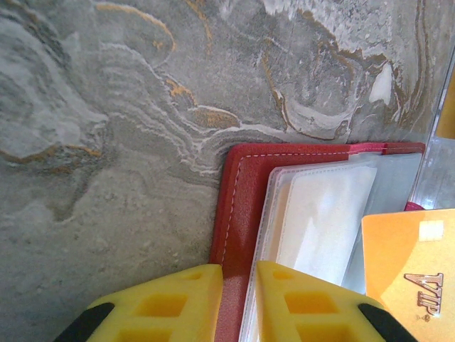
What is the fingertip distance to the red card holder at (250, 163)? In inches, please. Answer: 1.5
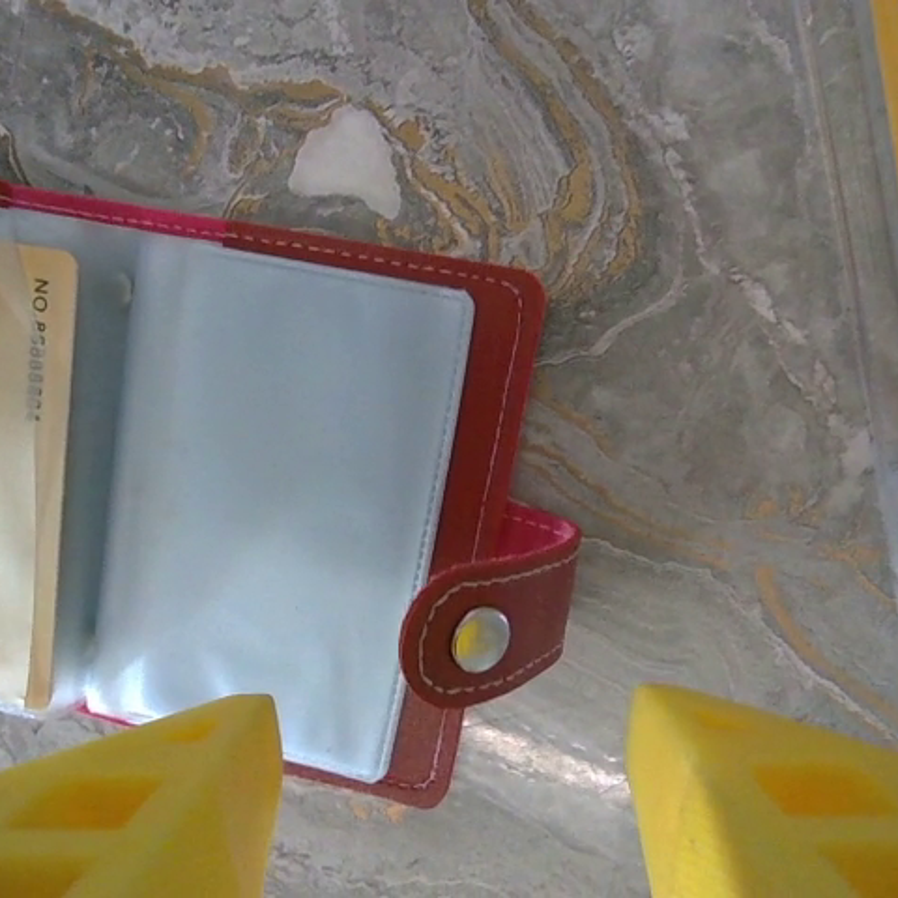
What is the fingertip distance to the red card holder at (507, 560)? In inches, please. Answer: 1.1
